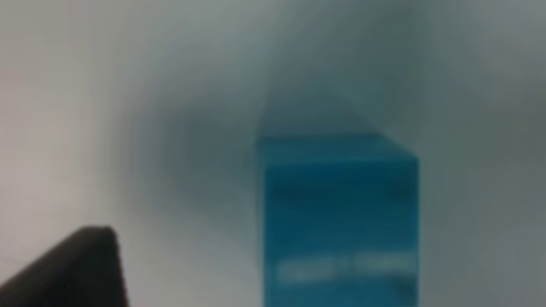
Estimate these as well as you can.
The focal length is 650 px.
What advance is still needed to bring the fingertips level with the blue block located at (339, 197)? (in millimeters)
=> That'd be 38 millimeters.
